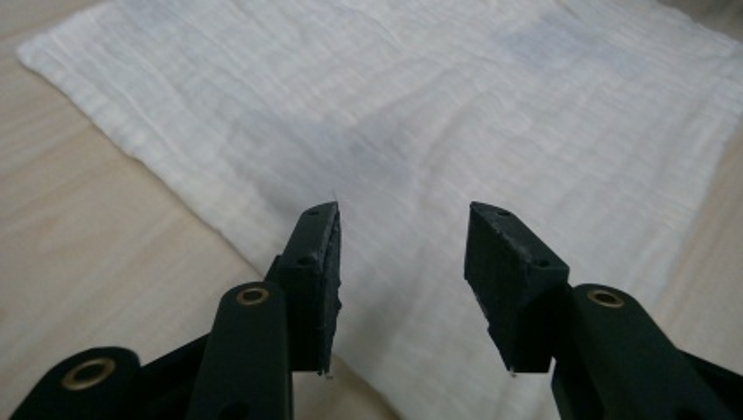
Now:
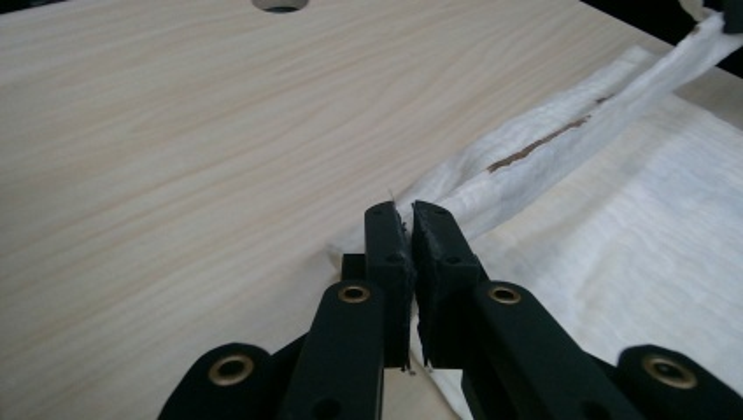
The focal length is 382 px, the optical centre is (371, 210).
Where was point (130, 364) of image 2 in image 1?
out of view
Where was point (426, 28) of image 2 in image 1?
out of view
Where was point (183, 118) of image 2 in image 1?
out of view
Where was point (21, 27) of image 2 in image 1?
out of view
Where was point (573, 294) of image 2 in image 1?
[419, 158]
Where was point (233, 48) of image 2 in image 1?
out of view
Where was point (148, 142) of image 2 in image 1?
out of view
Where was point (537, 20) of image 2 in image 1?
out of view
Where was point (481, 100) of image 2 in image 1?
out of view
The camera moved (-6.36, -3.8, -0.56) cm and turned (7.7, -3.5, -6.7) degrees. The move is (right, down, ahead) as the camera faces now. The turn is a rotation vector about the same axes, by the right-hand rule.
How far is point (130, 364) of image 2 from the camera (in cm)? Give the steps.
In image 1: out of view, so can't triangulate
Estimated depth ≈ 15.1 cm
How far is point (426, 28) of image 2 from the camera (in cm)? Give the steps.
In image 1: out of view, so can't triangulate
Estimated depth ≈ 32.2 cm
